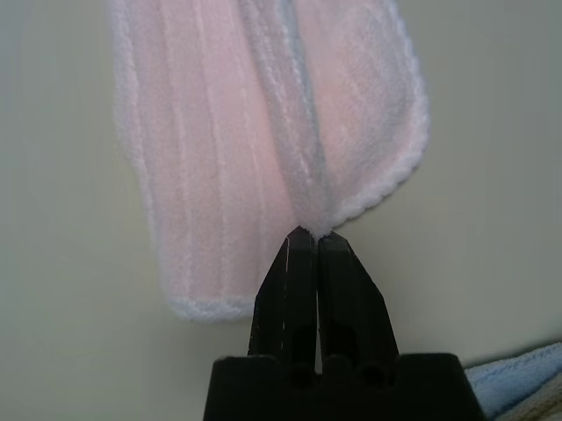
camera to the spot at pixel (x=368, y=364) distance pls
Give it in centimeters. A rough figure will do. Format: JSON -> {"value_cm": 7}
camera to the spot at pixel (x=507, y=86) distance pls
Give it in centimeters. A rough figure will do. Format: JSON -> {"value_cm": 21}
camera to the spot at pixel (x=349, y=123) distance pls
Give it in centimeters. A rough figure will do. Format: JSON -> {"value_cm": 16}
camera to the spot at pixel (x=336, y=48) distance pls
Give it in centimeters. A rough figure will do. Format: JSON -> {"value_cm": 16}
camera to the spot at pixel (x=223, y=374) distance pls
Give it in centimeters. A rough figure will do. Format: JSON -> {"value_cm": 6}
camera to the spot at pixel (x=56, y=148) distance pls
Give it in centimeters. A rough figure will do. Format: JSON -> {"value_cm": 15}
